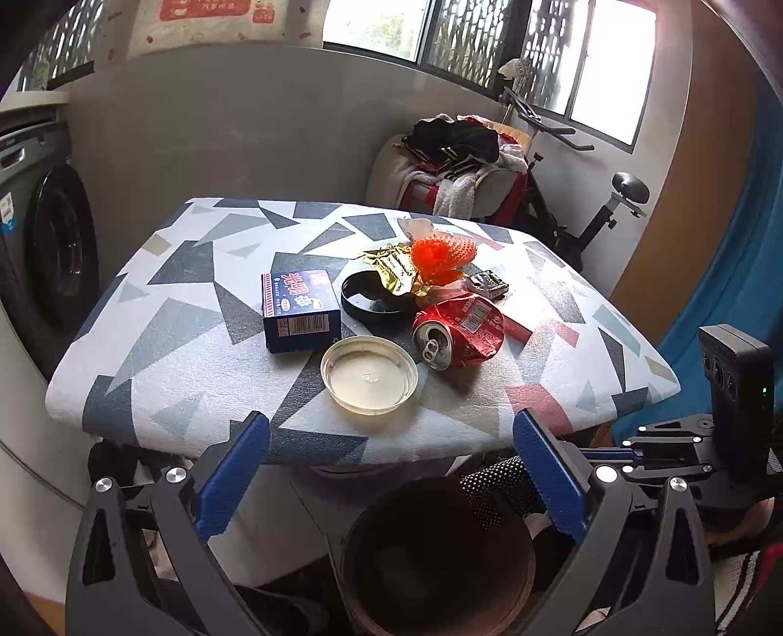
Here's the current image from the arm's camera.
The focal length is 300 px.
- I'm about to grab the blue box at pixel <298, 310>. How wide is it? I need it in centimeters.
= 7.6
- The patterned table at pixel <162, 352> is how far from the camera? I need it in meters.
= 0.254
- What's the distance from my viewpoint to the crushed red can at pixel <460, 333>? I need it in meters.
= 0.284
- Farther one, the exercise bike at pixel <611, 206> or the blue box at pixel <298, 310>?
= exercise bike
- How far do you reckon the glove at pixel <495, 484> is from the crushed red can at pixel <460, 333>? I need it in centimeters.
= 14.7
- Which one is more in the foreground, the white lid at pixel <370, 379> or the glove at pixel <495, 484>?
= glove
